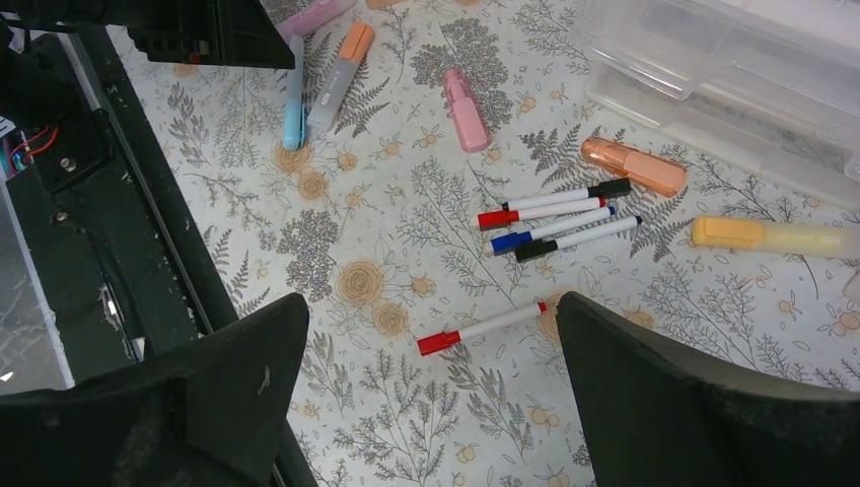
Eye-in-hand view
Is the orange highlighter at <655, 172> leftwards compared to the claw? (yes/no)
no
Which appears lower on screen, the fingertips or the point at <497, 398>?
The point at <497, 398> is lower in the picture.
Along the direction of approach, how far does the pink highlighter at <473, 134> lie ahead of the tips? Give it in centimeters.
About 24.2 centimeters, forward only.
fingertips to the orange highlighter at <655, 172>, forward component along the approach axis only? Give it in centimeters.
Around 19.3 centimeters to go.
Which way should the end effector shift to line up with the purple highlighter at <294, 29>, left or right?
Hmm, left.
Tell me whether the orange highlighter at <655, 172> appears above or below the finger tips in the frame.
The orange highlighter at <655, 172> appears above the finger tips in the frame.
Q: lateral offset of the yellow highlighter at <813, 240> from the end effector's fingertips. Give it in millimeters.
Approximately 284 millimeters to the right.
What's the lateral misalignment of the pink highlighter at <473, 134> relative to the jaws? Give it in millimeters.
Looks like 35 millimeters to the right.
